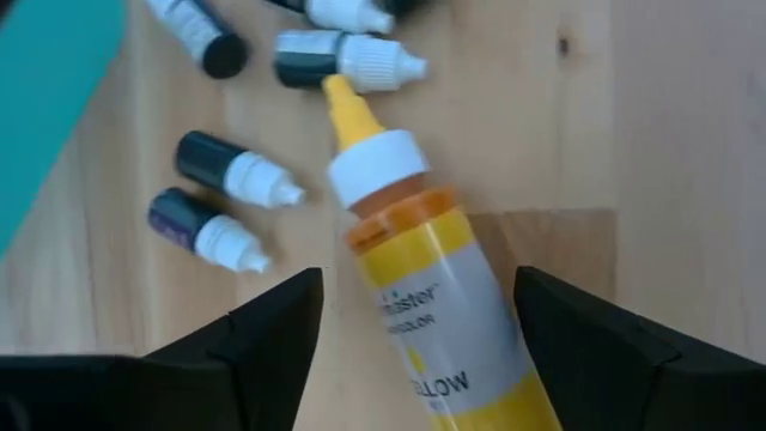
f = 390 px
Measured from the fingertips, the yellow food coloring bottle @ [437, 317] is 14 mm away.
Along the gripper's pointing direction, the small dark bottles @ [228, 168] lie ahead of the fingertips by 32 mm.
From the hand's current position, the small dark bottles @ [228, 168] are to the left.
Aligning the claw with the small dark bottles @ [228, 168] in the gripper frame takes 64 mm left and 27 mm up.
